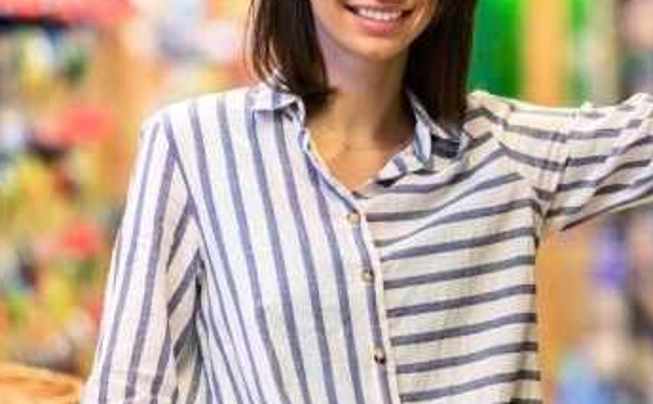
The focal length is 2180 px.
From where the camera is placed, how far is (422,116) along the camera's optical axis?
2.30m

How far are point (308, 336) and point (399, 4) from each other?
13.7 inches

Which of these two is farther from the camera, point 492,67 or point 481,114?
point 492,67

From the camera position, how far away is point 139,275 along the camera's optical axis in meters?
2.23

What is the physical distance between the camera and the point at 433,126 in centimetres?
230

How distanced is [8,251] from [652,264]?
8.34 feet

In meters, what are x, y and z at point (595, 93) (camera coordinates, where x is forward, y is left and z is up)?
(12.63, -1.56, 0.63)

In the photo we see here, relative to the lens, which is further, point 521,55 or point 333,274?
point 521,55

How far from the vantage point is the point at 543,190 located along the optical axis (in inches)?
93.1

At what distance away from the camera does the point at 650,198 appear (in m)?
2.40

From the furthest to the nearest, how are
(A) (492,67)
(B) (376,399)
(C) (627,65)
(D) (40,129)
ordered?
(A) (492,67) > (C) (627,65) > (D) (40,129) > (B) (376,399)

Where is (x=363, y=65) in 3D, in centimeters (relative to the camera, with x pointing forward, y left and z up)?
(228, -4, 14)

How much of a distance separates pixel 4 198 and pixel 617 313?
3.91 metres

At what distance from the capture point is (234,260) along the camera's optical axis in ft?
7.34

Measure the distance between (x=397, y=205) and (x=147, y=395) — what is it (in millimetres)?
323

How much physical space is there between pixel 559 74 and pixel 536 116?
1061 cm

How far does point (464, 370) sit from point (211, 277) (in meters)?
0.28

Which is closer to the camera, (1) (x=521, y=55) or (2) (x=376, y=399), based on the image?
(2) (x=376, y=399)

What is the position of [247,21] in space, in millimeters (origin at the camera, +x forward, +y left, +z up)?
(2465, 88, 202)

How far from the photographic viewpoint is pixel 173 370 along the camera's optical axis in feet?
7.46

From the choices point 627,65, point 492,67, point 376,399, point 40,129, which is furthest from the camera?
point 492,67

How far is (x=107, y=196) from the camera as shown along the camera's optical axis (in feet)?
30.6

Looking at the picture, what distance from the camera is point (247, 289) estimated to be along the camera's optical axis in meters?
2.23
